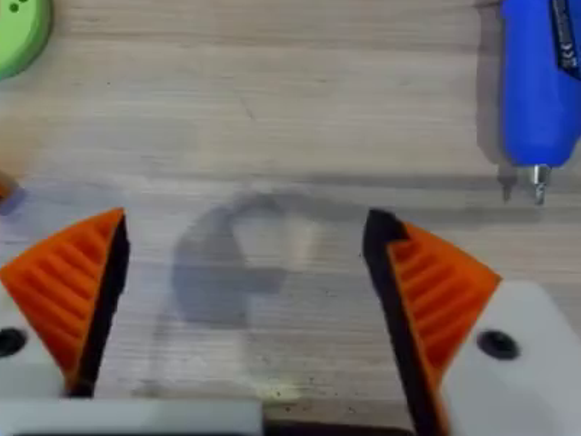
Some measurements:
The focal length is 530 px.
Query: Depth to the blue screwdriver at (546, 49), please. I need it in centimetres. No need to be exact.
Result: It's roughly 31 centimetres from the lens.
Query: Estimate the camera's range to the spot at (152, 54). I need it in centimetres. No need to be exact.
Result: I'd say 34 centimetres.
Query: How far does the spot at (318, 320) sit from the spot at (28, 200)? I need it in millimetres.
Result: Best guess: 207 millimetres.
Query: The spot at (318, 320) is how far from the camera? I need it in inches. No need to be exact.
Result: 14 inches from the camera.
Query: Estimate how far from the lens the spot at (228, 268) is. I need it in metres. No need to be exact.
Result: The spot at (228, 268) sits about 0.35 metres away.
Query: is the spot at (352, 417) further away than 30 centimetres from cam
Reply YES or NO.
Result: YES
